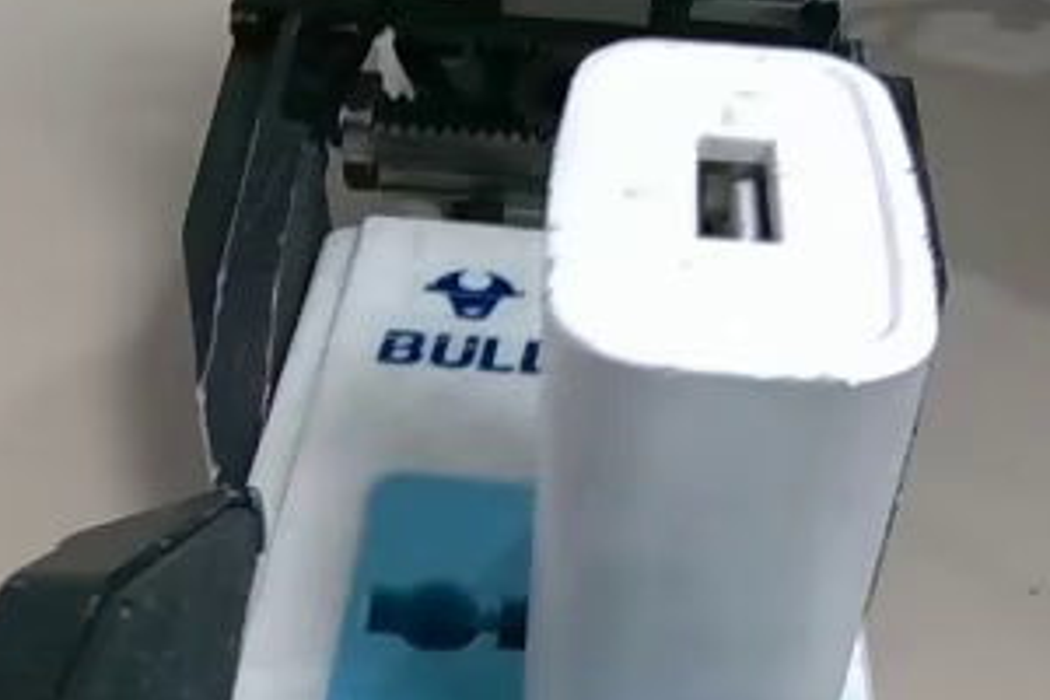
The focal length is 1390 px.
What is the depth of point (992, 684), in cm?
16.7
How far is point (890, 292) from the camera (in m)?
0.09
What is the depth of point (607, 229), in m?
0.09
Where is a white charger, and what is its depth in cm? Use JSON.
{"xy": [722, 484], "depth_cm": 9.1}
